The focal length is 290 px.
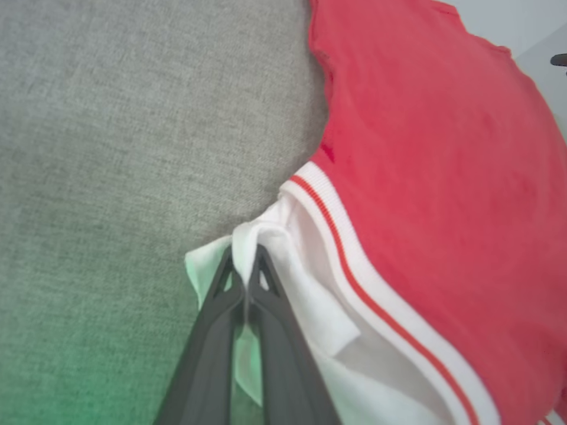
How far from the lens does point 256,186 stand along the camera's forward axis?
122 mm

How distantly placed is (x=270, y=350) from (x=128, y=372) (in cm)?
5.4

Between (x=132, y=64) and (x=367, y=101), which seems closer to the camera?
(x=132, y=64)

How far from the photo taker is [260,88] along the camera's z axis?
13.8 centimetres

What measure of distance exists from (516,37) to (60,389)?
0.79 meters

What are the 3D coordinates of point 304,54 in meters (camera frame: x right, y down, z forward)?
(0.011, -0.086, 0.160)

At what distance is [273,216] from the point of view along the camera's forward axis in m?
0.11

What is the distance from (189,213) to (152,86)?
0.06 m

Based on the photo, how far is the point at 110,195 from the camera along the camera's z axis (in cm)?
9.4

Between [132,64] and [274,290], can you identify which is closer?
[274,290]

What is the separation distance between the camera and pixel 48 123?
9.1 cm

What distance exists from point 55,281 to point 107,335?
0.02 metres

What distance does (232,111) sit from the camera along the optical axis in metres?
0.13

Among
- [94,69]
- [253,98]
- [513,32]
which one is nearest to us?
[94,69]

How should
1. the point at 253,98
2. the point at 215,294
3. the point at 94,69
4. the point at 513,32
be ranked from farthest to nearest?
the point at 513,32
the point at 253,98
the point at 94,69
the point at 215,294

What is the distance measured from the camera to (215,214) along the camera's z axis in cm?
11.0

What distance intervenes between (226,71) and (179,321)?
0.357 feet

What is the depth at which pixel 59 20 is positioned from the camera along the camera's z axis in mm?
103

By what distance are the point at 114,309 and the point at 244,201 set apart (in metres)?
0.06

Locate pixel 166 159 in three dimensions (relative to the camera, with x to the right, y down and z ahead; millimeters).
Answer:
(-45, -21, 107)

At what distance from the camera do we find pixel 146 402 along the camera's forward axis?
8.5 cm

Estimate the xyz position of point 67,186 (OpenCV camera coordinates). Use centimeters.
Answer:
(-7.2, -0.9, 8.9)

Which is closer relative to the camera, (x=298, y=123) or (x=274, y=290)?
(x=274, y=290)
